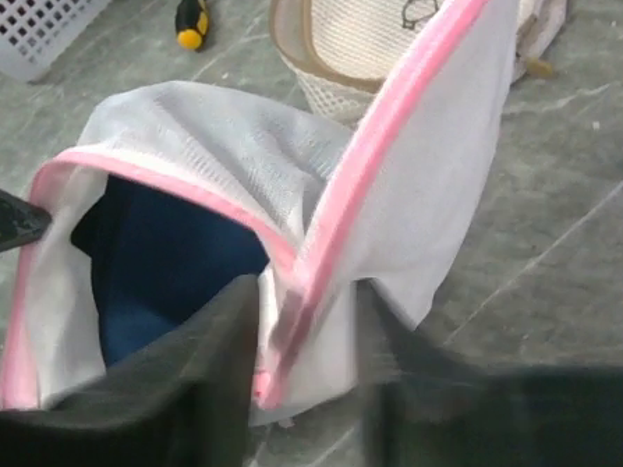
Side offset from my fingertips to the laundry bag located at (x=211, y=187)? Left: 0.036 meters
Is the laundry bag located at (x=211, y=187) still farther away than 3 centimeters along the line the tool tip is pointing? Yes
